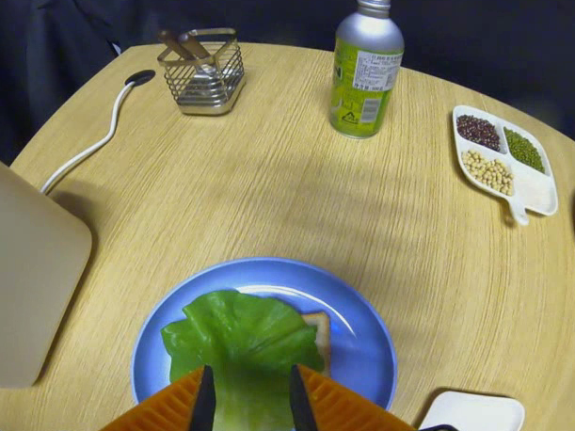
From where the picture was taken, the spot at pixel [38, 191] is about 201 mm away.
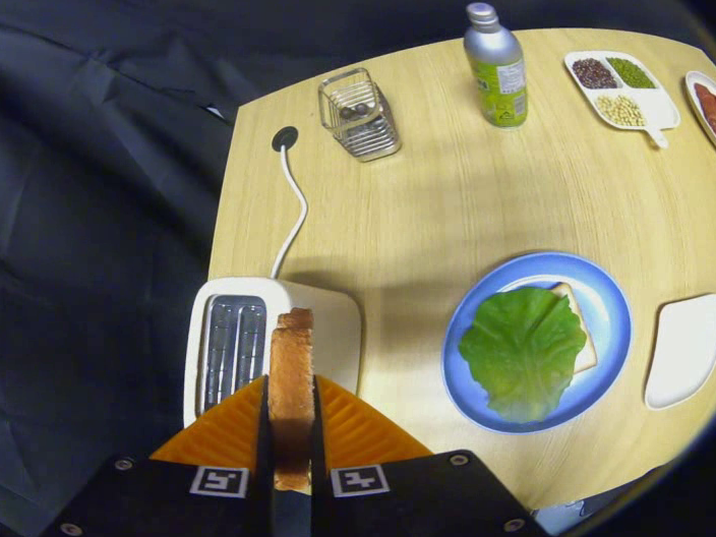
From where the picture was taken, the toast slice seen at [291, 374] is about 113 mm away.
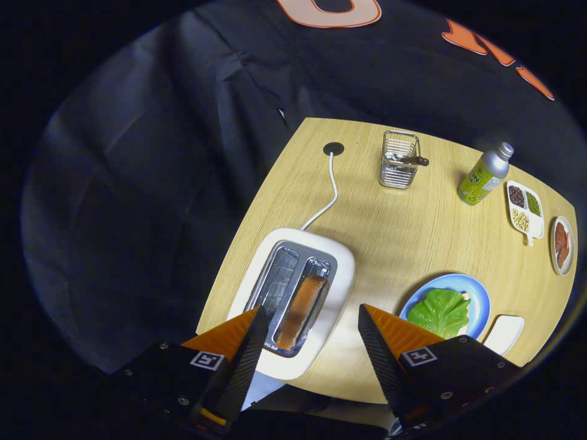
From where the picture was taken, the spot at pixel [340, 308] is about 193 mm away.
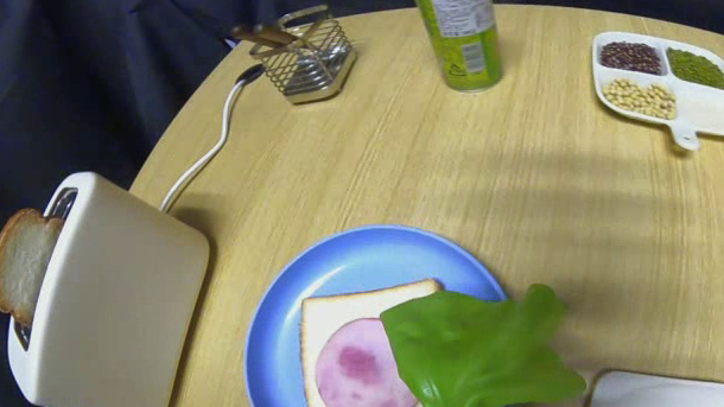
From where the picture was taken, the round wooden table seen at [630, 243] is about 231 mm away.
